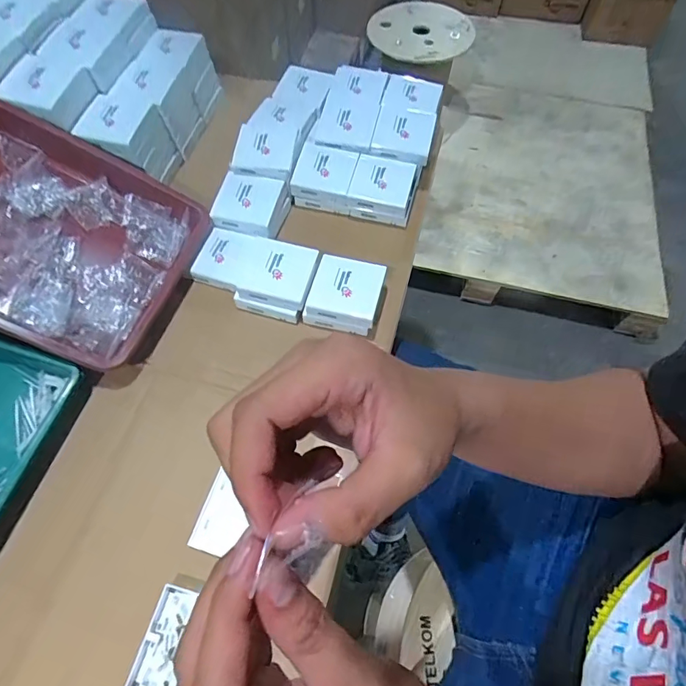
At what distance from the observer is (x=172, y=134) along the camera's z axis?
2.177 ft

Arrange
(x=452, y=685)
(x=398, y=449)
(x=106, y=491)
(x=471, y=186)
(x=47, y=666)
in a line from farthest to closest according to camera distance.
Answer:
1. (x=471, y=186)
2. (x=106, y=491)
3. (x=47, y=666)
4. (x=452, y=685)
5. (x=398, y=449)

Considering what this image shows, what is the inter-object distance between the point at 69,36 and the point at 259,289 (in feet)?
1.427

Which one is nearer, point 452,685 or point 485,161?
point 452,685

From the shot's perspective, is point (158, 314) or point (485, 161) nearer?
point (158, 314)

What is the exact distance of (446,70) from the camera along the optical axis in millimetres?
1429

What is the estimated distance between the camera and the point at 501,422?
254 millimetres

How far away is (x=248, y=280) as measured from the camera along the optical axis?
0.570 meters

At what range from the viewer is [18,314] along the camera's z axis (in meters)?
0.522

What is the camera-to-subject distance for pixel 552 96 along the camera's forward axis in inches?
69.12

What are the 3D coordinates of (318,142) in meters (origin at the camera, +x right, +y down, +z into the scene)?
(-0.035, -0.293, 0.656)

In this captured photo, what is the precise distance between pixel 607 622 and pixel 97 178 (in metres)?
0.721

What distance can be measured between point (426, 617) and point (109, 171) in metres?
0.674

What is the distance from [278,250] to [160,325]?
0.588 ft

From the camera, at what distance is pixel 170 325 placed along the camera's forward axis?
1.806ft

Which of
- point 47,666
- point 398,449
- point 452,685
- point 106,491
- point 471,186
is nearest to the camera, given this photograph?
point 398,449

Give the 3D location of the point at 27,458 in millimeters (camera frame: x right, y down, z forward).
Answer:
(-345, 126, 490)

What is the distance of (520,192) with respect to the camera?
1548 mm

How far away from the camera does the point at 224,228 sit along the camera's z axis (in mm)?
619

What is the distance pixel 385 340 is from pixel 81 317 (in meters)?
0.374

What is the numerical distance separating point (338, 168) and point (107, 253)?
1.092 ft

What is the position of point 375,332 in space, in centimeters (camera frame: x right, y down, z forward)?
(4.1, -1.3, 56.3)
